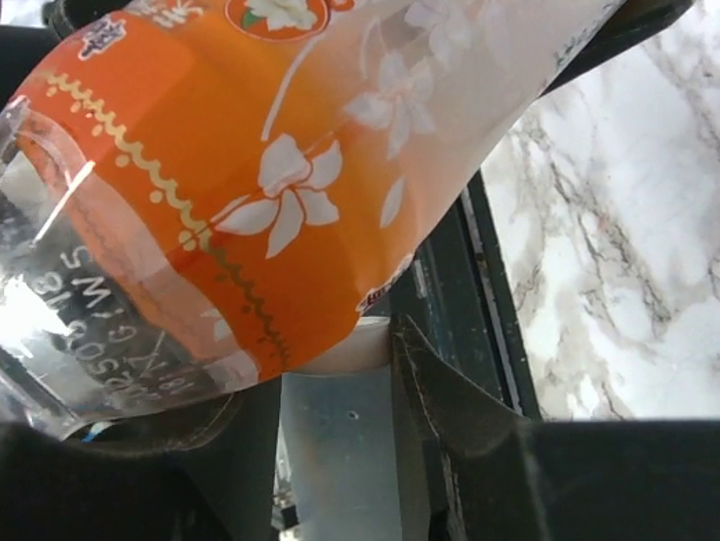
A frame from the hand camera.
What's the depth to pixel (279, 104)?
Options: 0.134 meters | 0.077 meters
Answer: 0.077 meters
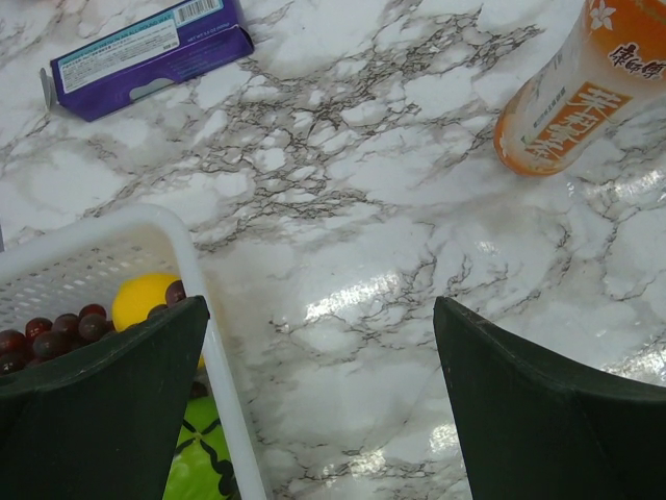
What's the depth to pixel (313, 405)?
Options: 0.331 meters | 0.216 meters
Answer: 0.331 meters
